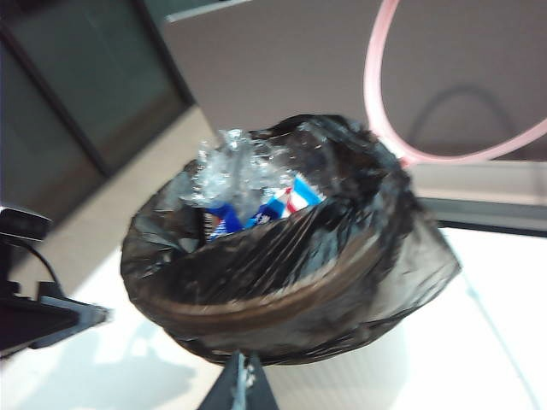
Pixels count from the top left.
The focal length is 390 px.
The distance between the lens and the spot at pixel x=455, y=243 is 0.56 m.
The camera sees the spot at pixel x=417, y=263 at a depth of 0.28 m.
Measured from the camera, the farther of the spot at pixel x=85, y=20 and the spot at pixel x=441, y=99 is the spot at pixel x=85, y=20.
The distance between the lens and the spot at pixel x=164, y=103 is 3.40 m.
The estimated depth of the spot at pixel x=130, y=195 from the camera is 2.70 m.
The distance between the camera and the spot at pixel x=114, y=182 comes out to 2.97 m.
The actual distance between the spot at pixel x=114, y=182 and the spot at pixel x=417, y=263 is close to 3.01 m.
